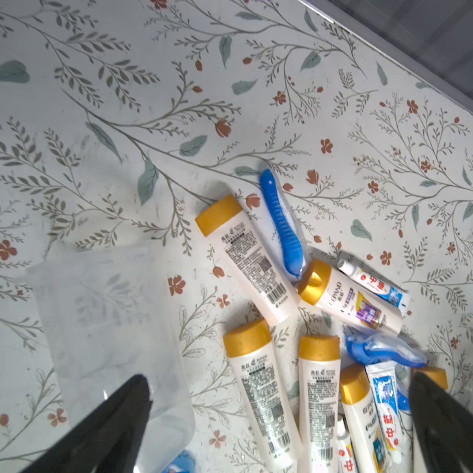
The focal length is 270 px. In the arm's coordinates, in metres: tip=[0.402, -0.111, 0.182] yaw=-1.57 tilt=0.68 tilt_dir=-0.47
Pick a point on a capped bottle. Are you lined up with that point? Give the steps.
Capped bottle: pixel (246, 262)
Spot straight below the gripper: (215, 317)
Error right in the image ≈ 0.023 m
Error up in the image ≈ 0.047 m
Image right, in the arm's axes = (cos(yaw), sin(yaw)) = (cos(-1.57), sin(-1.57)) = (0.001, -1.000)
Image up, in the arm's axes = (-sin(yaw), cos(yaw)) = (1.000, 0.001)
Move = error right * image right + error up * image up = 0.023 * (0.001, -1.000) + 0.047 * (1.000, 0.001) = (0.047, -0.023) m
Target = tip + move = (0.402, -0.111) + (0.047, -0.023) = (0.449, -0.134) m
Length of the move = sqrt(0.047^2 + (-0.023)^2) = 0.052 m
Lined up (within 0.02 m)? 0.052 >= 0.02, so no
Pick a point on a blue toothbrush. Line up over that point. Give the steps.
Blue toothbrush: pixel (280, 223)
Spot straight below the gripper: (215, 317)
Error right in the image ≈ 0.061 m
Error up in the image ≈ 0.084 m
Image right, in the arm's axes = (cos(yaw), sin(yaw)) = (cos(-1.57), sin(-1.57)) = (0.001, -1.000)
Image up, in the arm's axes = (-sin(yaw), cos(yaw)) = (1.000, 0.001)
Move = error right * image right + error up * image up = 0.061 * (0.001, -1.000) + 0.084 * (1.000, 0.001) = (0.084, -0.061) m
Target = tip + move = (0.402, -0.111) + (0.084, -0.061) = (0.486, -0.172) m
Length of the move = sqrt(0.084^2 + (-0.061)^2) = 0.104 m
Already lined up (within 0.02 m)? 0.104 >= 0.02, so no
